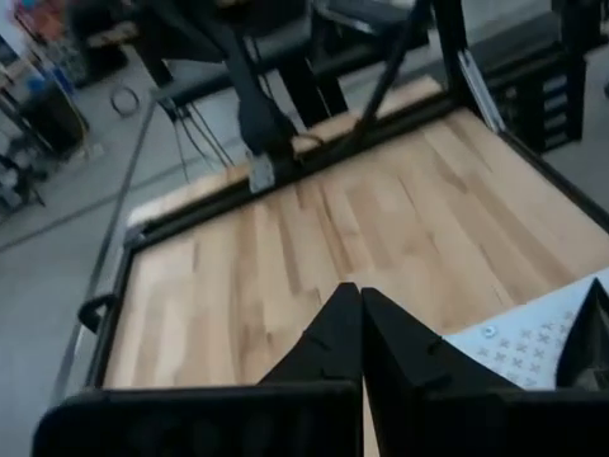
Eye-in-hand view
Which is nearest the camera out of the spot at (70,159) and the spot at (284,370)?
The spot at (284,370).
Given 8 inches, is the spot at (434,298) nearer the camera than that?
Nope.
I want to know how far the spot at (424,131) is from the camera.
30.1 inches.
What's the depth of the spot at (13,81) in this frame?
161.2 inches.
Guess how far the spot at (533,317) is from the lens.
11.1 inches.
